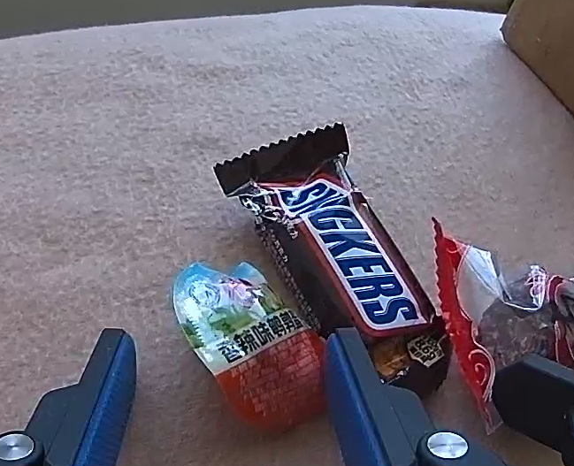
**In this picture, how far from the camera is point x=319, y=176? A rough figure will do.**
152 millimetres.

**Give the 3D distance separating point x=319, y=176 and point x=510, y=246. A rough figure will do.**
75 millimetres.

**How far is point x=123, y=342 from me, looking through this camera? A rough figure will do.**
111 millimetres.

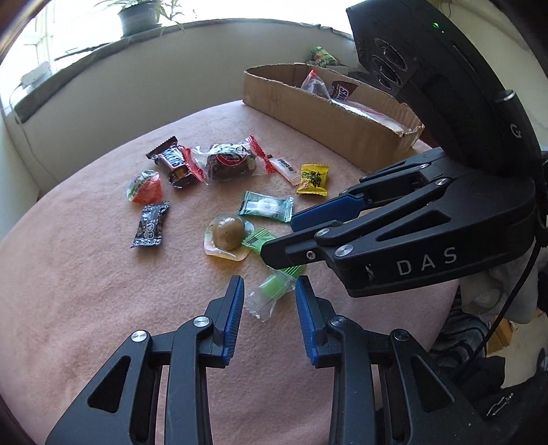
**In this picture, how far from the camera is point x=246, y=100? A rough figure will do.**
299 millimetres.

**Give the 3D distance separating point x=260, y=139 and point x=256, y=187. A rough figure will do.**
86 millimetres.

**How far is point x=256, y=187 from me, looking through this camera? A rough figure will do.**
198 millimetres.

